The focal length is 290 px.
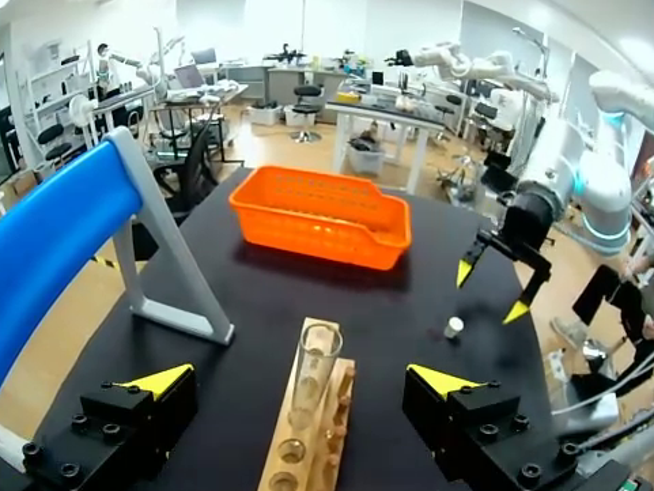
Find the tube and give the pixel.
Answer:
[312, 365]

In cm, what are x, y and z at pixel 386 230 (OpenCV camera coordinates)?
(11.8, -3.0, 56.0)

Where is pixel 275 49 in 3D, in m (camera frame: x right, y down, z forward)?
(-0.817, -3.535, 4.253)

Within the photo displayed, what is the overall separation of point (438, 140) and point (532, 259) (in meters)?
4.078

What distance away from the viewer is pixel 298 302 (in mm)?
408

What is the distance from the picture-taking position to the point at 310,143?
303.6 cm

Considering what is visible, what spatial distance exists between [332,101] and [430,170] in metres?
1.675

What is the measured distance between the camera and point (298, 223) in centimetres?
43.7

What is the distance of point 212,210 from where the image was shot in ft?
1.868

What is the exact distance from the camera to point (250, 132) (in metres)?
3.243

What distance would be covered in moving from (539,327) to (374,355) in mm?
1643

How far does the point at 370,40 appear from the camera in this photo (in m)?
3.840

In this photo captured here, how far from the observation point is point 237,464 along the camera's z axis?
0.226 metres

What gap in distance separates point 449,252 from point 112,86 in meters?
3.459

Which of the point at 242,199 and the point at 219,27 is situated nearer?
the point at 242,199

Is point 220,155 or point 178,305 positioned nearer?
point 178,305

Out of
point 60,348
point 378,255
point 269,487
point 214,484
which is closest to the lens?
point 269,487

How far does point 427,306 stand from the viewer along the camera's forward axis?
0.426 m
